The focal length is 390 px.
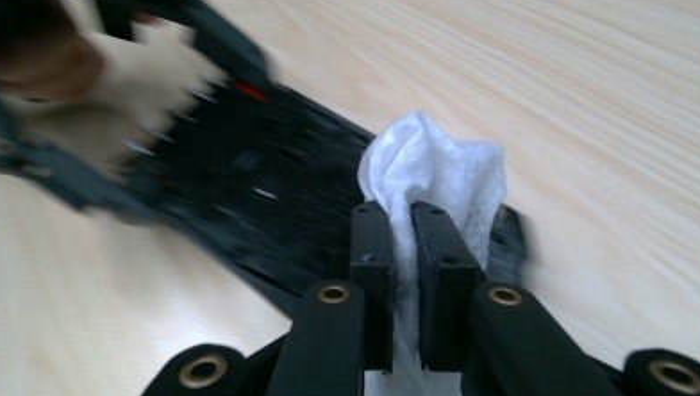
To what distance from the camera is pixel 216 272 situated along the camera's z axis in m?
0.153

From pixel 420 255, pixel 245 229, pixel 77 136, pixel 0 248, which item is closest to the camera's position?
pixel 420 255

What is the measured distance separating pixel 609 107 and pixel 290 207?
0.149 meters

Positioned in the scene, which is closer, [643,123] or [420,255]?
[420,255]

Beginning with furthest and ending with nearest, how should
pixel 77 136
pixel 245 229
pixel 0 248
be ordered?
1. pixel 77 136
2. pixel 0 248
3. pixel 245 229

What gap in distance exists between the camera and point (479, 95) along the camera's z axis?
0.615 feet

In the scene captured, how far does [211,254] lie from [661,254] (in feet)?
0.495

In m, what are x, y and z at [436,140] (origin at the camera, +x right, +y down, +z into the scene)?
(0.023, -0.015, 0.101)

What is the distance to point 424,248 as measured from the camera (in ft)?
0.260

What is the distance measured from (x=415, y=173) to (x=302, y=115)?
6.6 cm

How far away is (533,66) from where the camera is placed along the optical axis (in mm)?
193

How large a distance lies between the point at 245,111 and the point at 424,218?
0.299 ft

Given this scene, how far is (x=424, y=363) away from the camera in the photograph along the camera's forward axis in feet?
0.248

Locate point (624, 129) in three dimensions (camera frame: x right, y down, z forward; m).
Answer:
(0.117, -0.029, 0.163)

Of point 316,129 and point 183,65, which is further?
point 183,65

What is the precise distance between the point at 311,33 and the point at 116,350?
19.7 cm

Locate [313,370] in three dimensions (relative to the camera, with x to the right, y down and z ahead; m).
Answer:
(-0.005, 0.023, 0.051)

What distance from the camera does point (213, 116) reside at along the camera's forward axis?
148mm

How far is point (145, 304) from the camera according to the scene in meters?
0.150

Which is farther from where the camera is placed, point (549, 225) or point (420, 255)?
point (549, 225)

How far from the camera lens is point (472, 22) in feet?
0.731

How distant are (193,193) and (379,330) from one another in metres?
0.087

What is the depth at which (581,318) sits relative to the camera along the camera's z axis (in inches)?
4.81
